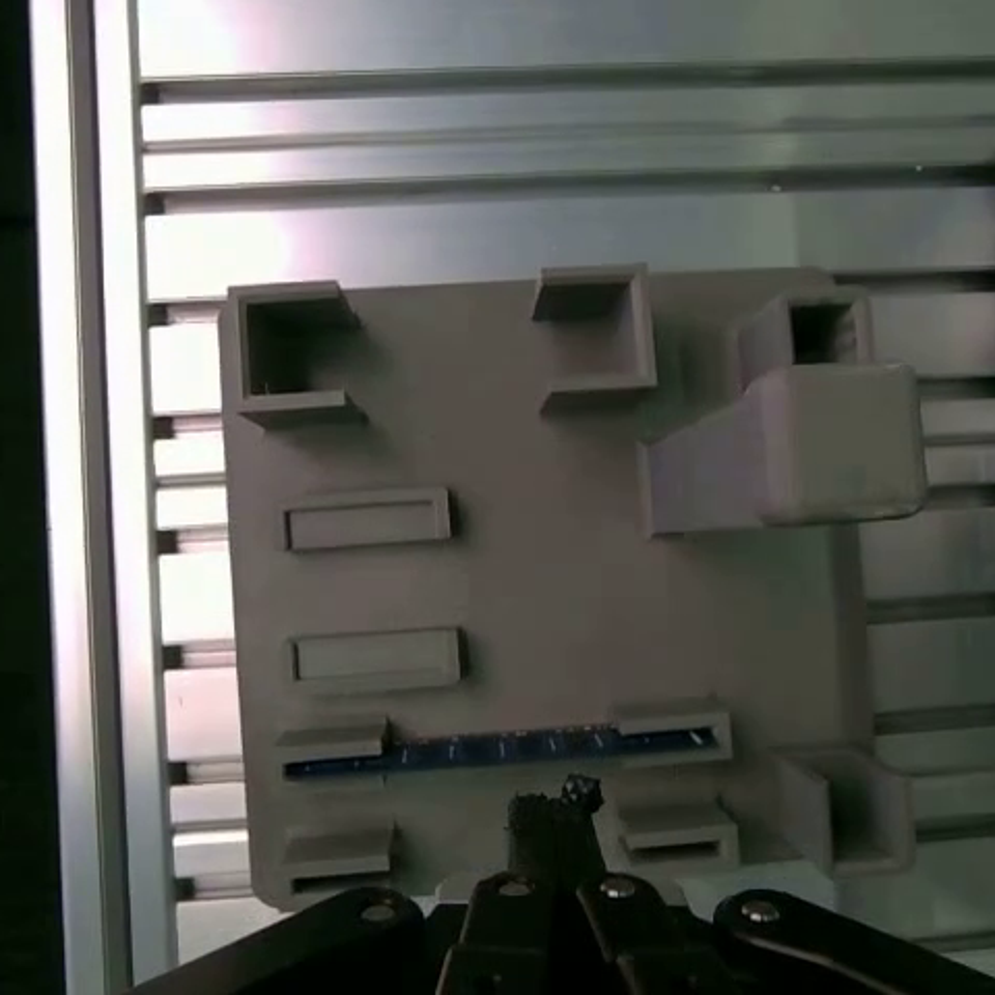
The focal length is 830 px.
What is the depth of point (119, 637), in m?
0.280
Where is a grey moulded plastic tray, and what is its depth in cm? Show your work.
Position in the image: (471, 620)
Endpoints: (235, 598), (858, 565)
Apparent span = sqrt((858 - 235)^2 + (598 - 565)^2) = 624 px
Physical span ≈ 21.5 cm
Distance from the camera = focal length * physical span / apparent span = 830 * 21.5 / 624 = 28.6 cm
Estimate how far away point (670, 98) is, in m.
0.295
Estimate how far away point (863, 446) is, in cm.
14.6
